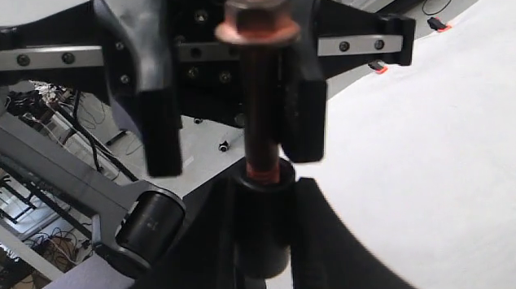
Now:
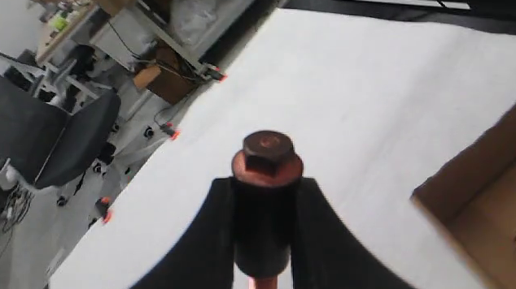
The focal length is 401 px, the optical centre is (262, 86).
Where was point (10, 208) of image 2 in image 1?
hidden
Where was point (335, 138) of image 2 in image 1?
out of view
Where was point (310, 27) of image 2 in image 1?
out of view
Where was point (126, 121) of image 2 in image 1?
hidden
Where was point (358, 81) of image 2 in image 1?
out of view
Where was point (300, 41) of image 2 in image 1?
out of view
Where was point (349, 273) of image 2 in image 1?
on the gripper
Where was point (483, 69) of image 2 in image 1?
out of view
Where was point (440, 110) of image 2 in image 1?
out of view
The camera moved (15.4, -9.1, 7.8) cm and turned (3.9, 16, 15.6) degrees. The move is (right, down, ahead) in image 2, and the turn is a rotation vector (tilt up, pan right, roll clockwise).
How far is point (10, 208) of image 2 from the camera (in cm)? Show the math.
Match in image 1: hidden, so can't triangulate
Depth by eye: about 348.5 cm
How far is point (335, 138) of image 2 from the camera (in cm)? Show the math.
Match in image 1: out of view, so can't triangulate
Depth by eye: about 39.6 cm
